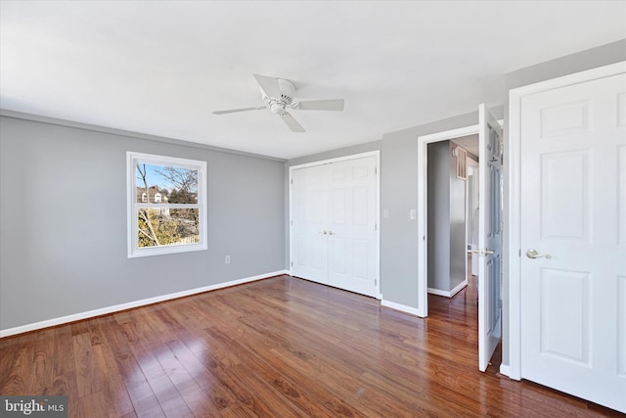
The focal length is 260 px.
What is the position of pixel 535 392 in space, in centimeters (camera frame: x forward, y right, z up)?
(184, 155, -127)

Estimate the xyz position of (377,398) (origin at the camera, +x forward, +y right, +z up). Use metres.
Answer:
(1.80, 0.44, -1.29)

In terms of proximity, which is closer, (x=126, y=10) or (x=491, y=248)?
(x=126, y=10)

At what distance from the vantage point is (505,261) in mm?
2074

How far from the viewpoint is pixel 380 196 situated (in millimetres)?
3785

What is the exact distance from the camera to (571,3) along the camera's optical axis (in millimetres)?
1319

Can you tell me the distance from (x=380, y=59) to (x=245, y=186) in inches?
134

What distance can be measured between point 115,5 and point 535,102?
8.62ft

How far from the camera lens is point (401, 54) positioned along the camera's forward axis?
1.72 metres

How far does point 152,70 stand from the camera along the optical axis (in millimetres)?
1924

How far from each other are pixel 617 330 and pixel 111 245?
15.5ft

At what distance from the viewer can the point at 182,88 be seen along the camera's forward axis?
87.0 inches

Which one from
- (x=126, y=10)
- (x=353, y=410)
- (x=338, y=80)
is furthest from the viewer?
(x=338, y=80)

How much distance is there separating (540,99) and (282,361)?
2.80m

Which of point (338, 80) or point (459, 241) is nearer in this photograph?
point (338, 80)

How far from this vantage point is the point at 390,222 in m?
3.50

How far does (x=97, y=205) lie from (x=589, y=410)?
4.82 meters

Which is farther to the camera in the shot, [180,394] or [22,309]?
[22,309]

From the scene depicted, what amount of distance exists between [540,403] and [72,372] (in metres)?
3.42

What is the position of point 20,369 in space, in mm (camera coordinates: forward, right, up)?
(2133, -2364, -1294)

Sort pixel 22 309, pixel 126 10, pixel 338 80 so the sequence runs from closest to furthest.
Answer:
1. pixel 126 10
2. pixel 338 80
3. pixel 22 309

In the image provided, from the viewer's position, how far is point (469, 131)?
9.04ft

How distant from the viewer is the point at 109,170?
10.9 ft
